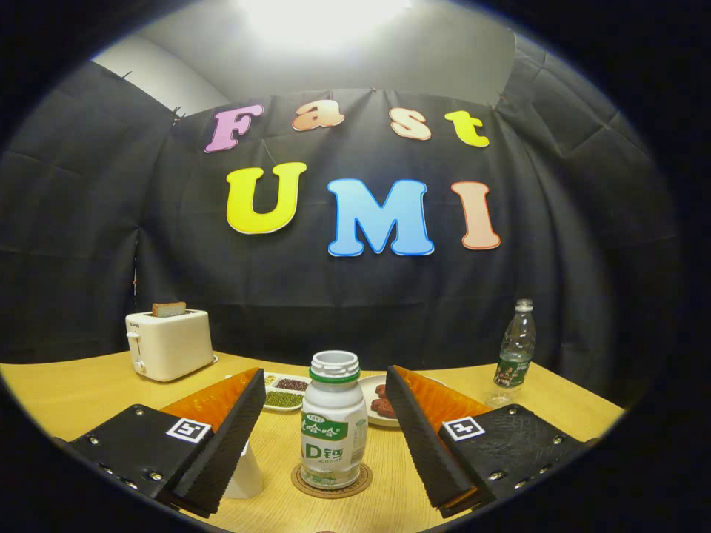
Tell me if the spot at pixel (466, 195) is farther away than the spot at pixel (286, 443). yes
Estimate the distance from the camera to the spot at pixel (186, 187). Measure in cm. Roughly 91.7cm.
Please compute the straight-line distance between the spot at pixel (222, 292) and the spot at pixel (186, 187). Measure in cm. Estimated: 64.9cm.
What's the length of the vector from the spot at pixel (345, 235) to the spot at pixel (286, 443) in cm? Roughly 73.3cm in a straight line.
